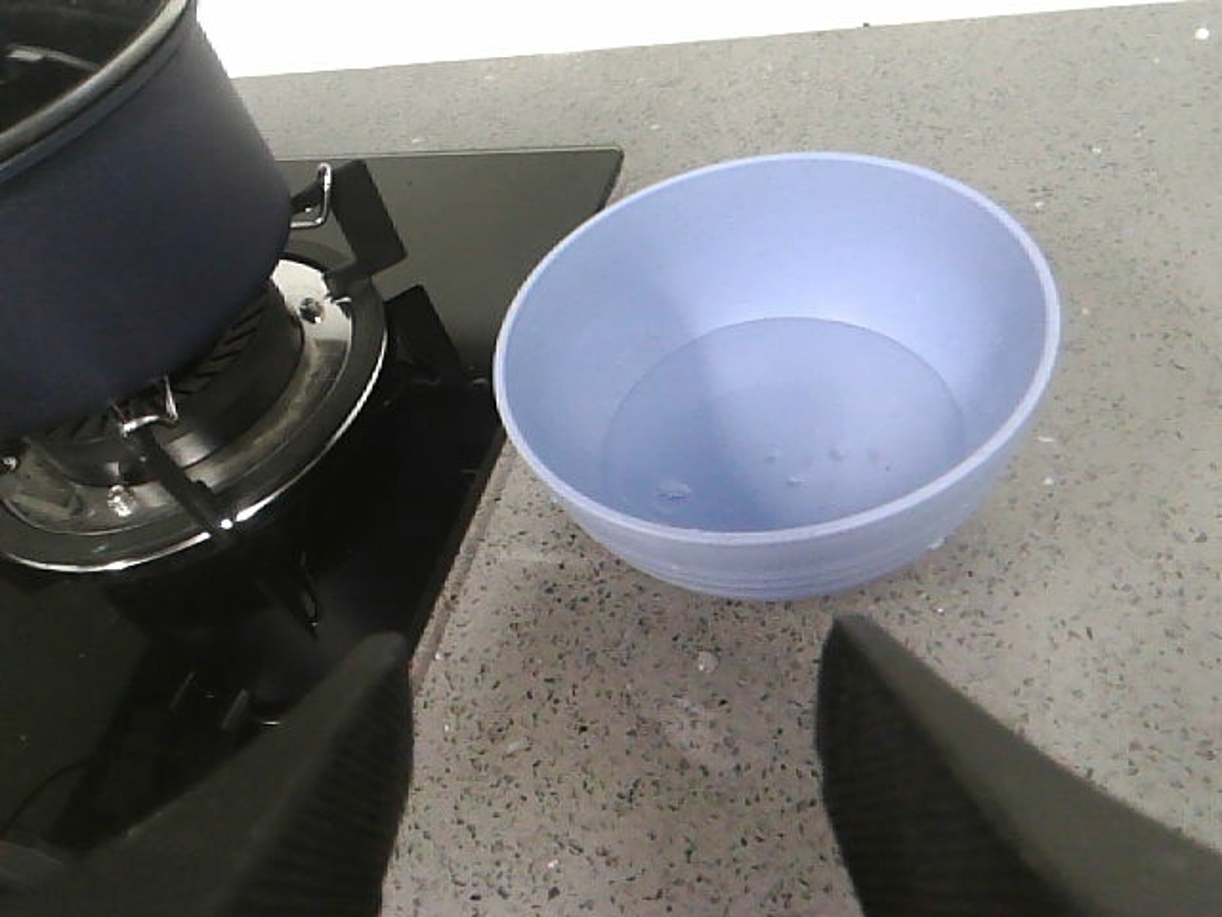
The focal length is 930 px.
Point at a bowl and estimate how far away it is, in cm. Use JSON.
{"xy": [770, 373], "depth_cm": 31.9}
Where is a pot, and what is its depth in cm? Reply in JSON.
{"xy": [146, 211], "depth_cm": 27.5}
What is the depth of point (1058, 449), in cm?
29.1
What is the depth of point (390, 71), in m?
0.563
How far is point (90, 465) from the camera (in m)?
0.342
